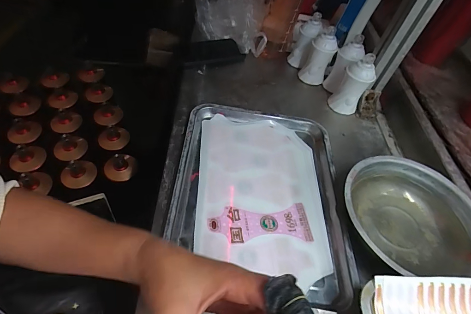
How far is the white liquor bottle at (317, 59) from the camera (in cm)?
62.7
